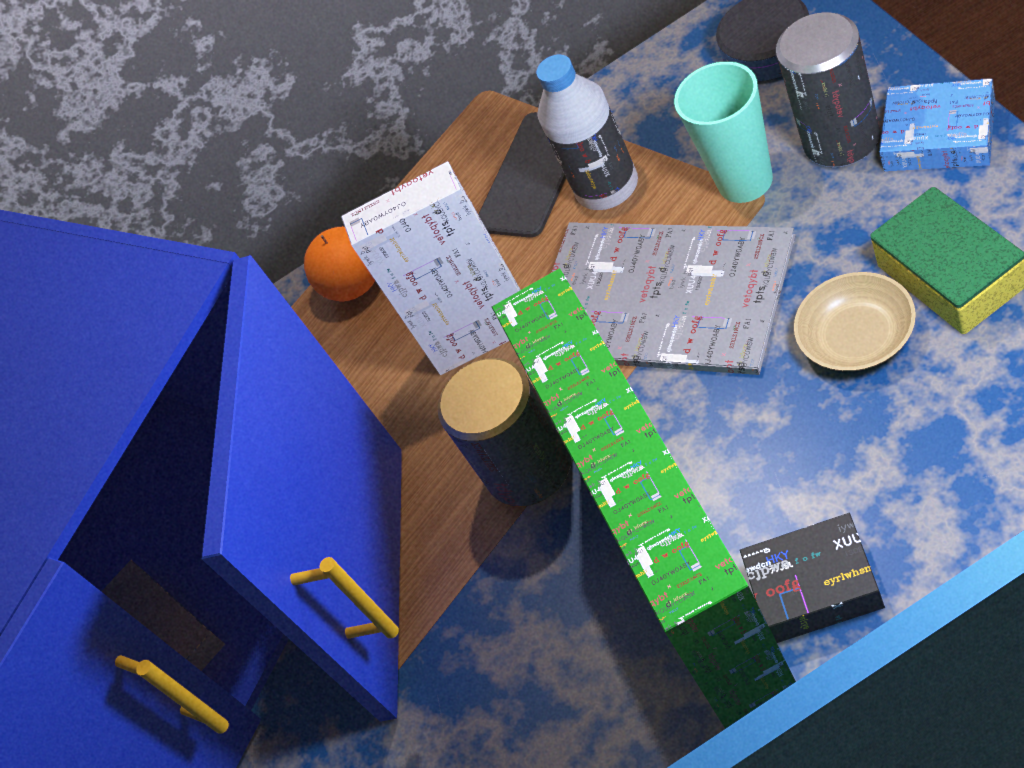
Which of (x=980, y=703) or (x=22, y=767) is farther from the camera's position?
(x=22, y=767)

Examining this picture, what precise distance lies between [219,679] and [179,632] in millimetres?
50

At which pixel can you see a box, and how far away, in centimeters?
[938, 125], 122.9 centimeters

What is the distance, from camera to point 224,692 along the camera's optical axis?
1120mm

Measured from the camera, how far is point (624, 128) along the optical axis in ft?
4.556

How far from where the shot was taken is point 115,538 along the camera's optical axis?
1.311 m

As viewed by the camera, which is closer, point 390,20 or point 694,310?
point 694,310

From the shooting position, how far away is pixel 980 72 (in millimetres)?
2352

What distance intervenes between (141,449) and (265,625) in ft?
0.813

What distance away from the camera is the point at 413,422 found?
1280 mm

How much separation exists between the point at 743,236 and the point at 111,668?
0.612m

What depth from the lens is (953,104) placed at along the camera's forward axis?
1.236 metres

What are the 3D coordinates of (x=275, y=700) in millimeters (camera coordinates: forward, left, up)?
(1174, 185, -248)

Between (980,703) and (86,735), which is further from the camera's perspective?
(86,735)

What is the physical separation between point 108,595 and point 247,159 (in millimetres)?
650

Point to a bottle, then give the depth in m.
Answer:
(584, 136), 1.267 m

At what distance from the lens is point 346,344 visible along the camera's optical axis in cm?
135.8

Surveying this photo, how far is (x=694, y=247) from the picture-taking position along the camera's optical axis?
1268mm

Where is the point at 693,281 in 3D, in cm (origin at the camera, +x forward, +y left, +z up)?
(124.8, -15.1, 8.5)
